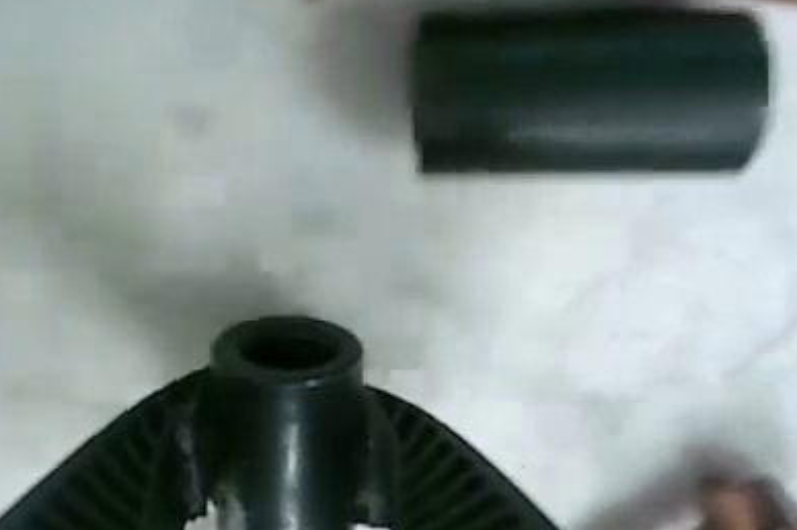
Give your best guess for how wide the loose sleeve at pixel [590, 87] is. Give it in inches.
about 0.7 inches
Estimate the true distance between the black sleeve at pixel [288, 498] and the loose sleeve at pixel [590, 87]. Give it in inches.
about 2.3 inches
